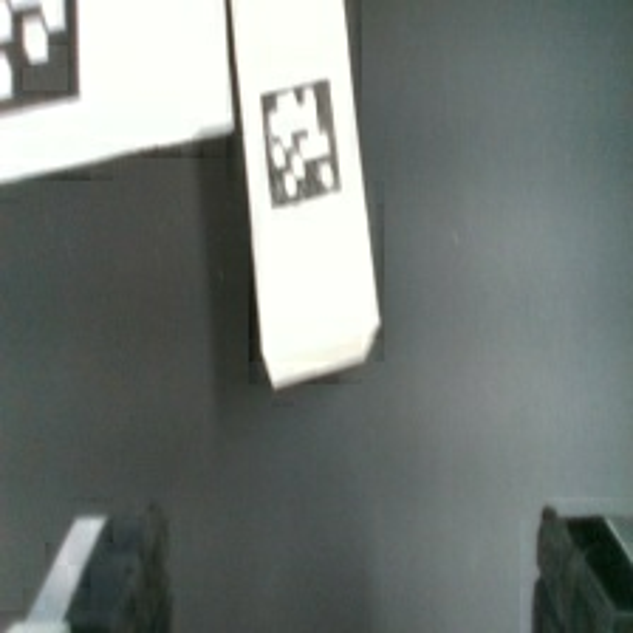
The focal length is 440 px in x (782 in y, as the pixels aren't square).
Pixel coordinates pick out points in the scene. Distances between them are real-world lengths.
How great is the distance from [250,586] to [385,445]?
48 mm

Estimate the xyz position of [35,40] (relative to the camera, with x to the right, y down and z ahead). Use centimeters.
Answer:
(-9.8, -5.3, 15.4)

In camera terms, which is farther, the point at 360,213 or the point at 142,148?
the point at 142,148

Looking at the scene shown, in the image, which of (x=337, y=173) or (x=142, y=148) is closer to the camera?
(x=337, y=173)

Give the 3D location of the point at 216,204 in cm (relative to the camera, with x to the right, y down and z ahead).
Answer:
(-3.5, -2.0, 14.9)

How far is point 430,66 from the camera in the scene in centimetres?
15.8

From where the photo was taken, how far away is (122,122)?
15.1 centimetres

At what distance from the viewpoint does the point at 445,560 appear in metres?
0.137

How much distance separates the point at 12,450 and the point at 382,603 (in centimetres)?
11.6

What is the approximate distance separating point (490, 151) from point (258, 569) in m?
0.109

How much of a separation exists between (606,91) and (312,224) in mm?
116

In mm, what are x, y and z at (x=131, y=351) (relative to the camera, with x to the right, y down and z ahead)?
(-60, 7, 142)

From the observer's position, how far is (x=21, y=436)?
137mm

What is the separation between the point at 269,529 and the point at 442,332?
6.6 centimetres

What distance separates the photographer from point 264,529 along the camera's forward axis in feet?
0.447

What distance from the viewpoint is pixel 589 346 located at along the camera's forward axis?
147 millimetres

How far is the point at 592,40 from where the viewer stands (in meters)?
0.161

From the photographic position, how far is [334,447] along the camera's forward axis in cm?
14.0

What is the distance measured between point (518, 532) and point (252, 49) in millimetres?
114

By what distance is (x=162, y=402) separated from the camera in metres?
0.140
